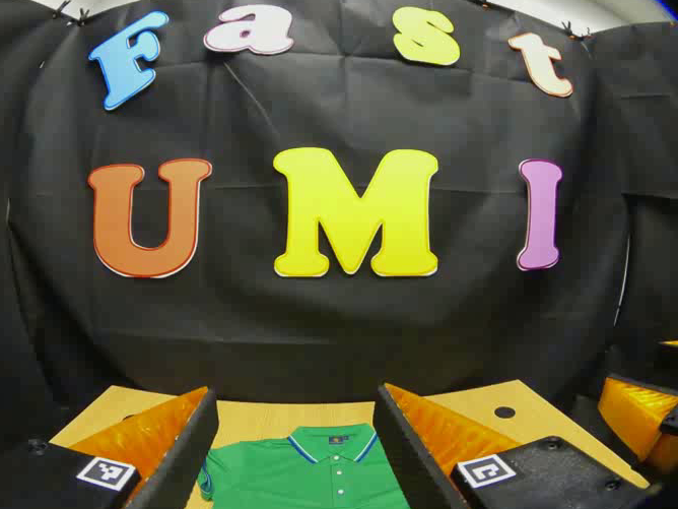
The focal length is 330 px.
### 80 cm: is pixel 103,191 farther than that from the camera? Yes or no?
no

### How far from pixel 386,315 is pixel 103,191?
69.0 cm

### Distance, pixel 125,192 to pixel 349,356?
63.1 cm

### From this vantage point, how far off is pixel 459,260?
66.6 cm

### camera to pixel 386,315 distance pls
64.7 cm

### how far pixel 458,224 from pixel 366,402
49.1 cm

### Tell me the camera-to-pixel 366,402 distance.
66.7 cm

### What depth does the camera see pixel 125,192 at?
57.9 cm

